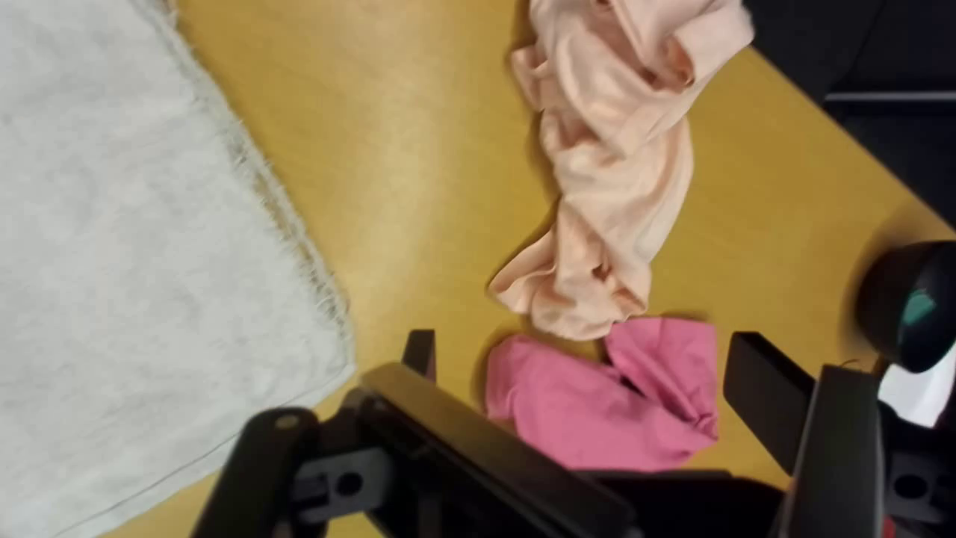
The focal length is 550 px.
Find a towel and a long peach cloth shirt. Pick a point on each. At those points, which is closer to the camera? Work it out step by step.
Towel: pixel (149, 224), depth ≈ 32.1 cm
Long peach cloth shirt: pixel (613, 158), depth ≈ 42.1 cm
Compare the depths: 32.1 < 42.1
Closer to the camera: towel
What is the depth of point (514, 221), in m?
0.42
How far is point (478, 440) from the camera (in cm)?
9.3
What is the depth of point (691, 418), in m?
0.57
